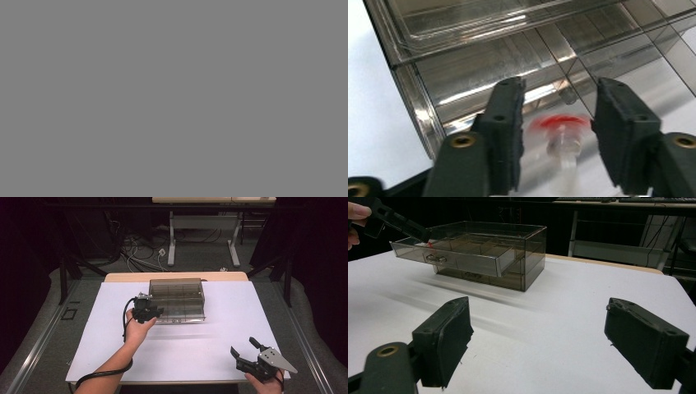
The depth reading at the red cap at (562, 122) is 8.2 inches.
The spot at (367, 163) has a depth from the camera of 7.0 inches.
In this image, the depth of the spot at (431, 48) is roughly 4.1 inches.
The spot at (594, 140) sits 8.2 inches from the camera.
